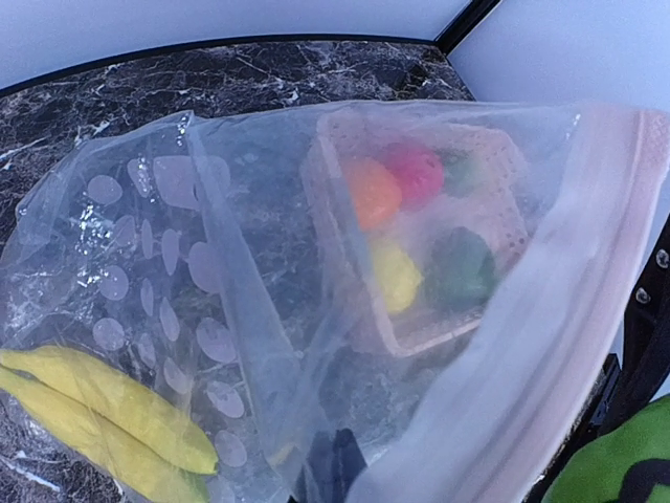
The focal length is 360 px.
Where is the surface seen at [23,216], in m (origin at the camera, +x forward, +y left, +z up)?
(0.241, 0.271, 0.033)

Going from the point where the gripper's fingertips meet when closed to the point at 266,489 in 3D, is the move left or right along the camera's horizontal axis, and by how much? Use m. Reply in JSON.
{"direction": "left", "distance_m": 0.051}

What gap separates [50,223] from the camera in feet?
0.830

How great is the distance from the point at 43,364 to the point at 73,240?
110 mm

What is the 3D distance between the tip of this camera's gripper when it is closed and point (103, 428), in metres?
0.216

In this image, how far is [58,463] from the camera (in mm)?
192

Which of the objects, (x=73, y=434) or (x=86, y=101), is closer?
(x=73, y=434)

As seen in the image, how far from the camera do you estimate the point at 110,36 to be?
30.7 centimetres

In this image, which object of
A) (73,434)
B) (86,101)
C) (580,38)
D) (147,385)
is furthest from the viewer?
(580,38)

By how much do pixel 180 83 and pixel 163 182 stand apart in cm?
12.3

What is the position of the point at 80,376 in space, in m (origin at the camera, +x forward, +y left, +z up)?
(0.216, 0.185, -0.093)

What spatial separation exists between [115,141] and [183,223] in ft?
0.360

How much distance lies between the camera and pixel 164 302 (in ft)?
0.918

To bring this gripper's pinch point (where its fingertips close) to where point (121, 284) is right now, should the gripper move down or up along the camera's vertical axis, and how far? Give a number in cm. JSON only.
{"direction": "up", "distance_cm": 2.8}

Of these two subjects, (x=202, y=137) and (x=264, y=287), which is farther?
(x=202, y=137)

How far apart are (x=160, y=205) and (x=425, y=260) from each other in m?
0.243

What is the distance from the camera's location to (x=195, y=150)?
13.21 inches

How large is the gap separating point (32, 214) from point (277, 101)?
0.286 meters

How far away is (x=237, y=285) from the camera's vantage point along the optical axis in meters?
0.307

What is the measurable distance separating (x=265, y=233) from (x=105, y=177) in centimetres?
16.4

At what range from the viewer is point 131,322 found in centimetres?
26.3

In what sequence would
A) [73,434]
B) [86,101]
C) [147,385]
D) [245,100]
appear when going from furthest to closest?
[245,100] → [86,101] → [147,385] → [73,434]

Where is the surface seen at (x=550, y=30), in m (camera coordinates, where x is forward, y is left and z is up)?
(0.459, -0.392, 0.388)

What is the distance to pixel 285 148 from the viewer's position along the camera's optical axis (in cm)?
37.2

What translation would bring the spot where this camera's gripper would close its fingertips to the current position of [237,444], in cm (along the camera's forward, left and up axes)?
(16.2, 7.4, -9.9)

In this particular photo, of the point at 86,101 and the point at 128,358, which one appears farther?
the point at 86,101

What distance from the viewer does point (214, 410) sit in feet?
0.857
